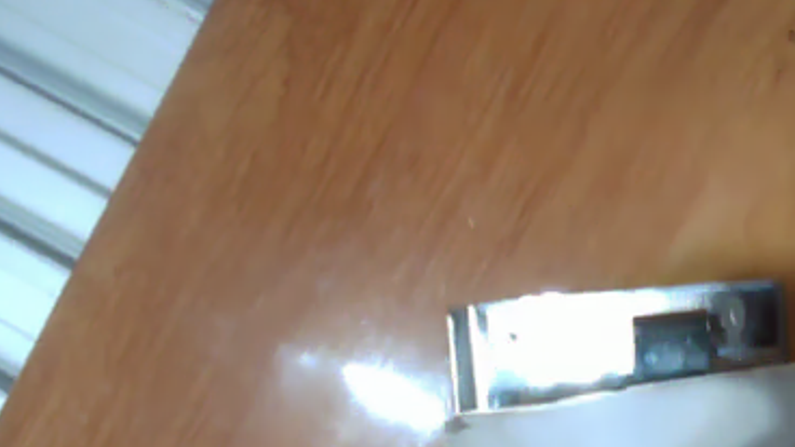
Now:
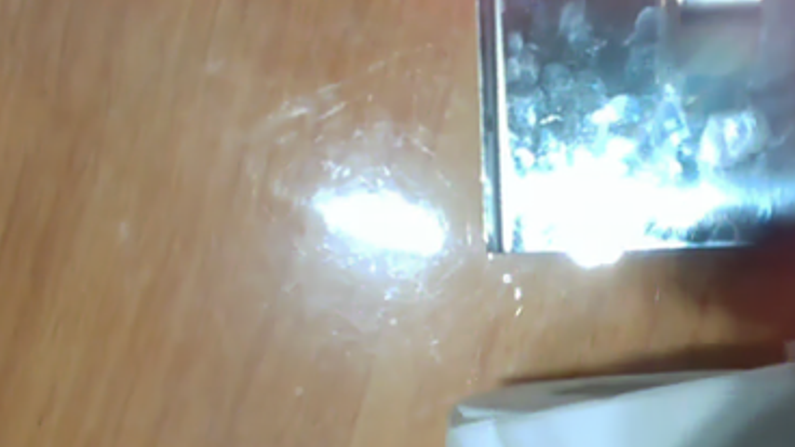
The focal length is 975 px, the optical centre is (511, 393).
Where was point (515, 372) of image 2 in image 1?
out of view
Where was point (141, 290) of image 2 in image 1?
out of view
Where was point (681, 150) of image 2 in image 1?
out of view
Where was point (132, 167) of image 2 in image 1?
out of view
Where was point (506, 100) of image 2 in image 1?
out of view
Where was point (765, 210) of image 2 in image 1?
out of view
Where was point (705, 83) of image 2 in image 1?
out of view
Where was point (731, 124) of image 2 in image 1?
out of view
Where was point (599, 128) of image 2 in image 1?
out of view
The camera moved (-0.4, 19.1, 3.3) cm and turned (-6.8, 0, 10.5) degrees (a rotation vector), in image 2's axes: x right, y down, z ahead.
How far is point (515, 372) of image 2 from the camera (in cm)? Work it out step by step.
Same point in image 1: out of view, so can't triangulate
Estimated depth ≈ 30.3 cm
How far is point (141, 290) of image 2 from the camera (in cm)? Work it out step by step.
Same point in image 1: out of view, so can't triangulate
Estimated depth ≈ 30.2 cm
